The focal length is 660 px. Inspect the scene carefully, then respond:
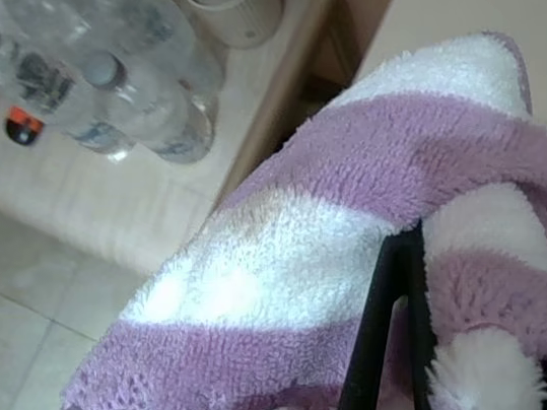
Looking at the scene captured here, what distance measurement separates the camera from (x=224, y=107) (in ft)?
2.64

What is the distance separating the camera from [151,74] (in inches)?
27.17

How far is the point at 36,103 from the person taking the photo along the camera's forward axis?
0.72 meters

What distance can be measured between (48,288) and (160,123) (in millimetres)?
691

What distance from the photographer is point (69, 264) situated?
1.29m

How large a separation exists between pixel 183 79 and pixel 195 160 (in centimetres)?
9.6

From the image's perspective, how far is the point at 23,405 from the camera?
4.101 ft

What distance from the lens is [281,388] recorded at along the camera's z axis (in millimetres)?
129

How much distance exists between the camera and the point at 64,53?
2.233 feet

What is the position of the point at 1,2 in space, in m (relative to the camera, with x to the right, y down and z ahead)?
(-0.251, -0.188, 0.691)

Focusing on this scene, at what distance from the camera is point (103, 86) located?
2.134 feet

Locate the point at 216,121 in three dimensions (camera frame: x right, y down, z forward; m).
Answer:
(-0.063, -0.096, 0.805)

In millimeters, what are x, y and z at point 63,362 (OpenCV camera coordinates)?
(-375, 289, 1248)

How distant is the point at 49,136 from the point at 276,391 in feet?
2.59

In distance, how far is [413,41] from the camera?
0.34 m
